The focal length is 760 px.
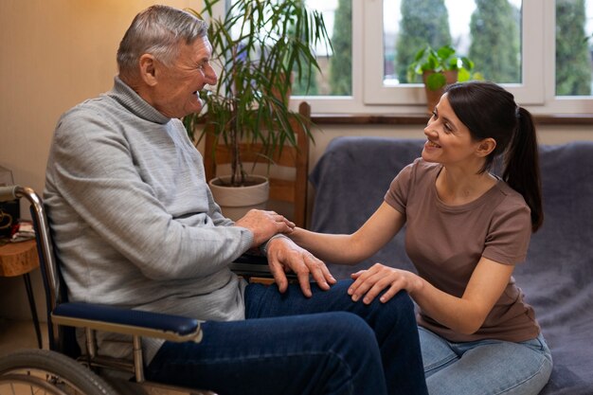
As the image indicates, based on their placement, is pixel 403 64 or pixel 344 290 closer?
pixel 344 290

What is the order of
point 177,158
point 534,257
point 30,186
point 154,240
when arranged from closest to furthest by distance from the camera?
point 154,240
point 177,158
point 534,257
point 30,186

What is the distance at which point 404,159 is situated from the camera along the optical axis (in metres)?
2.80

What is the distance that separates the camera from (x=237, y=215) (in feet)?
9.28

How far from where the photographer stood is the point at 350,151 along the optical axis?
2.84m

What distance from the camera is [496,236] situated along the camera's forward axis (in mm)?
1737

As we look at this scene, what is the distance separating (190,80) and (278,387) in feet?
2.29

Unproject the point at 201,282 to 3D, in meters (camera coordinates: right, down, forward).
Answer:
(-0.20, 0.18, 1.62)

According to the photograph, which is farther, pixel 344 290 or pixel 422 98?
pixel 422 98

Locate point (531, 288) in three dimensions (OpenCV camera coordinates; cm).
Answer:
(78, 30, 250)

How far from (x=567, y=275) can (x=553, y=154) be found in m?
0.45

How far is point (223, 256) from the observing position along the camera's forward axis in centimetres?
156

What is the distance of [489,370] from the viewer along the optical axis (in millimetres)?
1750

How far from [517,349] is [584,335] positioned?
45 centimetres

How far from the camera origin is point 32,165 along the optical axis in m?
3.08

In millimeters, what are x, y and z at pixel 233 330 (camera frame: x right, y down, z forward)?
(-125, 263, 1497)

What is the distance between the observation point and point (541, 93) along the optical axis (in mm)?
3119

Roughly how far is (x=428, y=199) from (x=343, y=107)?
1.44 meters

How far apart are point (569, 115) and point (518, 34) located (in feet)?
1.43

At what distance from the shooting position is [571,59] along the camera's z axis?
3139 mm

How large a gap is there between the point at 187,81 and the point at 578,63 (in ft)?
6.73

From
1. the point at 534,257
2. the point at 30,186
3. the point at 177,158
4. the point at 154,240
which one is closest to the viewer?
the point at 154,240

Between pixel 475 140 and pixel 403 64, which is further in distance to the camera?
pixel 403 64
